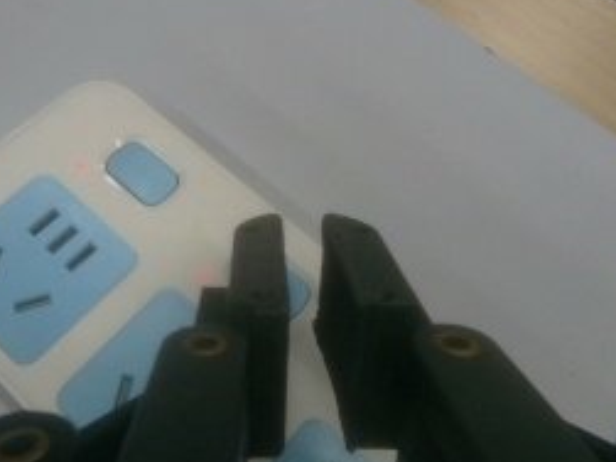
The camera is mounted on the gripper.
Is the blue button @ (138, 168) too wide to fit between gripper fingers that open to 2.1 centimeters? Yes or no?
no
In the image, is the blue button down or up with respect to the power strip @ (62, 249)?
up
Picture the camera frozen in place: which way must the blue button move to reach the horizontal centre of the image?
right
